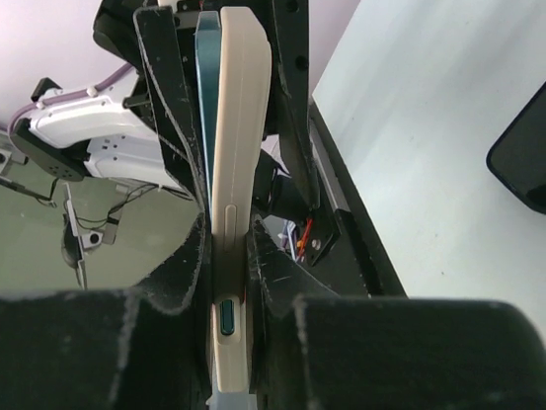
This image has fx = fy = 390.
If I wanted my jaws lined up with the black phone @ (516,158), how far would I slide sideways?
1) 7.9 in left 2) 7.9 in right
2
